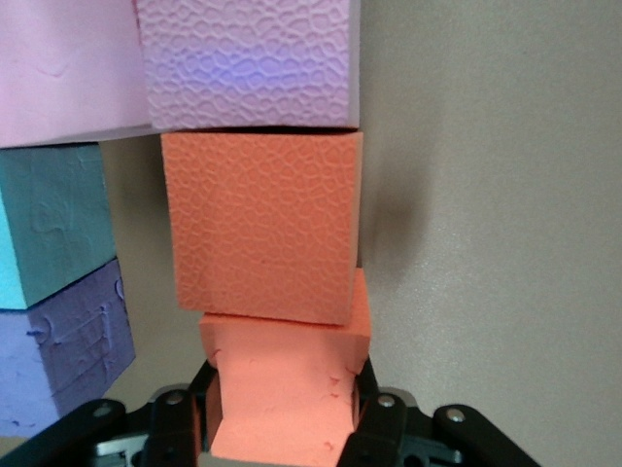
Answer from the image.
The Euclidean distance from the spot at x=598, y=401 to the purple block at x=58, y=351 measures 24.9 centimeters.
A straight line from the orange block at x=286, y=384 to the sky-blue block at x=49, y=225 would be 11.5 centimeters long.
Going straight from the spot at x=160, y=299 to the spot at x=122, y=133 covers 10.5 centimeters.
